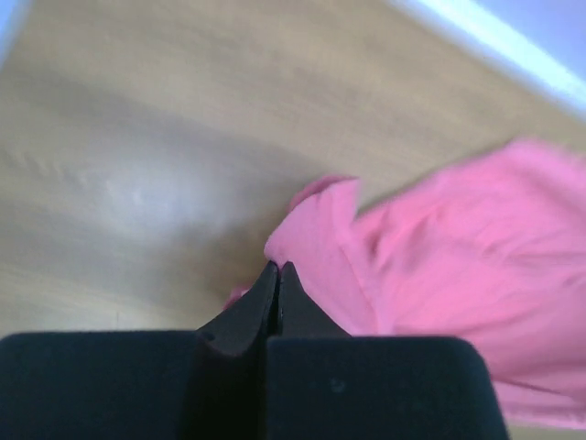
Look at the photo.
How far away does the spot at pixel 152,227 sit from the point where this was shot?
32.7cm
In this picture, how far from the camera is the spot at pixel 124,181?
32.2cm
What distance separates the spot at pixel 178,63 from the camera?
34.0cm
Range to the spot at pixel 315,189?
37.4cm
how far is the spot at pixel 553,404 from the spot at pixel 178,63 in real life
57.0cm
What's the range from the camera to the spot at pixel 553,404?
42.9cm
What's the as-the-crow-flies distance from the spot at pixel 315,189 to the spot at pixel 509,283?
27.5cm
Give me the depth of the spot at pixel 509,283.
43.8cm
